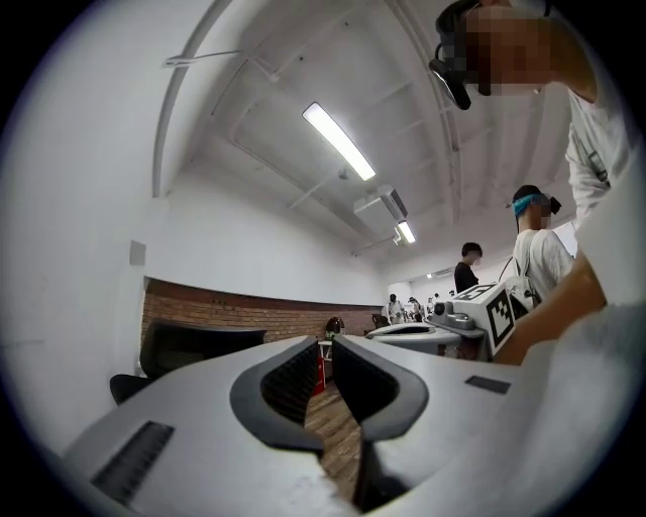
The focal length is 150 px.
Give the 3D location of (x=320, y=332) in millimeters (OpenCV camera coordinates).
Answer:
(-85, 1393, 2697)

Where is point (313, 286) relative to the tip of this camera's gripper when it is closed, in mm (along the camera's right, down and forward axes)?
(-224, 457, 2692)

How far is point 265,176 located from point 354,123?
5.298 feet

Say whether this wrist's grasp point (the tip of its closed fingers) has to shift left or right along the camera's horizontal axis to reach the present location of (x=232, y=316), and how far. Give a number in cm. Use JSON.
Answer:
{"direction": "left", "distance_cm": 116.1}

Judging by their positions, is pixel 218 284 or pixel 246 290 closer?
pixel 218 284

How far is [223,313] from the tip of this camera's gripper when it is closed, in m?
2.023

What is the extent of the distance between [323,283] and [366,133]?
277.4 centimetres

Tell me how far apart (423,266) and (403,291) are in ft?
3.840

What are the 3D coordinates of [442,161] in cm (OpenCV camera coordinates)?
(235.3, -196.6, 227.0)

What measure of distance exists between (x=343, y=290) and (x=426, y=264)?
3025mm

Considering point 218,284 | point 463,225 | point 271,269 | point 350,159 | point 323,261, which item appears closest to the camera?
point 218,284

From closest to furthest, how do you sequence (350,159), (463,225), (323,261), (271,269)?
1. (350,159)
2. (271,269)
3. (323,261)
4. (463,225)

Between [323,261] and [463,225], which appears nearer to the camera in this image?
[323,261]

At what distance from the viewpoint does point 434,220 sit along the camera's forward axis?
4.026 m

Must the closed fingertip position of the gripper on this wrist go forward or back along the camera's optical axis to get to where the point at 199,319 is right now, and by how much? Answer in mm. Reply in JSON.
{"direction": "forward", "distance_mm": 1241}

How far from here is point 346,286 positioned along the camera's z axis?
3660 millimetres

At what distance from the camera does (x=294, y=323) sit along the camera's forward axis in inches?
92.04

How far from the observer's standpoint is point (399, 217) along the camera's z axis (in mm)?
2898

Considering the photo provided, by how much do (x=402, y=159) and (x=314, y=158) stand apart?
1.606 meters

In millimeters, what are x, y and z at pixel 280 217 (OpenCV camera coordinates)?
(-814, -754, 2641)

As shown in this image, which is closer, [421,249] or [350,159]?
[350,159]

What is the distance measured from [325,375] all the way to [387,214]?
3138 mm

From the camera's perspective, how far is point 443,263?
13.184 feet

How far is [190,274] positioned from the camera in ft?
4.402

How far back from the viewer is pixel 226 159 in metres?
1.820

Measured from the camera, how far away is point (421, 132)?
72.50 inches

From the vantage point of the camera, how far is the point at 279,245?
2.461 meters
